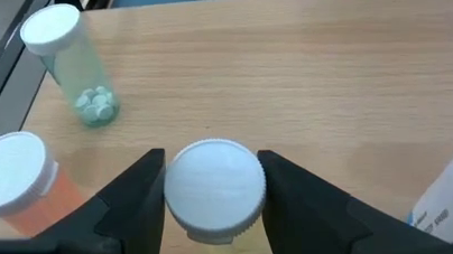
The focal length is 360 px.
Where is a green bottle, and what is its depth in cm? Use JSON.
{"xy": [74, 65], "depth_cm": 16.2}
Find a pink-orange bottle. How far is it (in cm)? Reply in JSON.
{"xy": [18, 185], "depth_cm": 10.4}
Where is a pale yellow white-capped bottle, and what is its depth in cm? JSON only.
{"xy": [212, 194], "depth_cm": 8.4}
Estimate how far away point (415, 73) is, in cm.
17.2
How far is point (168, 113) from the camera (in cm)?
18.5
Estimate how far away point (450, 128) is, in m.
0.151
